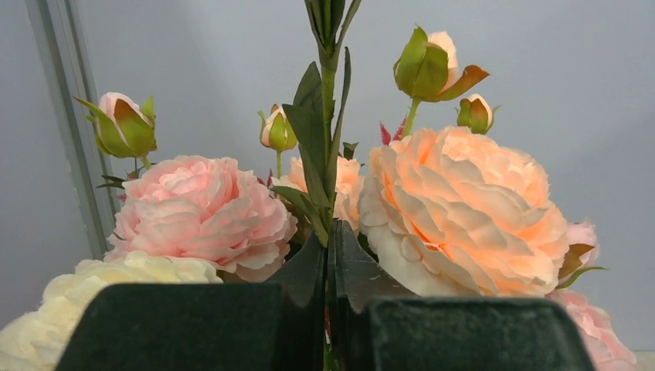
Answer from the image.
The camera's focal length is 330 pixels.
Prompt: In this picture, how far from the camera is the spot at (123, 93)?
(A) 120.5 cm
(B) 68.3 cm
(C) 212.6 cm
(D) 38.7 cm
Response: D

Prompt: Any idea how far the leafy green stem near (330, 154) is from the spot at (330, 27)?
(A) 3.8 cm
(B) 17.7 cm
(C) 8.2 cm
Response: A

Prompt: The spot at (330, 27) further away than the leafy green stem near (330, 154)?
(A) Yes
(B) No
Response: B

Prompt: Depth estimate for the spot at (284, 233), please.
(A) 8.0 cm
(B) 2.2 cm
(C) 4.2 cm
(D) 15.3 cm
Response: D

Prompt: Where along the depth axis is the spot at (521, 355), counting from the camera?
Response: 3.0 cm

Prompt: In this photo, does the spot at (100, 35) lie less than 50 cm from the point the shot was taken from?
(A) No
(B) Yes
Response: B

